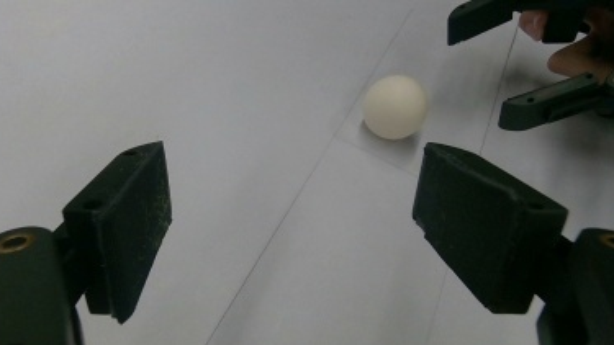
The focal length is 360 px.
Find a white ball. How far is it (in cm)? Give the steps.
Position in the image: (393, 108)
Endpoints: (364, 107), (426, 107)
Size in pixels = 426 − 364 = 62 px
Physical size ≈ 3.7 cm
Depth = focal length × physical size ÷ size in pixels = 360 × 3.7 ÷ 62 = 21.5 cm
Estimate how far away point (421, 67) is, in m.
0.291
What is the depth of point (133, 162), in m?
0.092
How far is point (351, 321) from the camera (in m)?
0.174
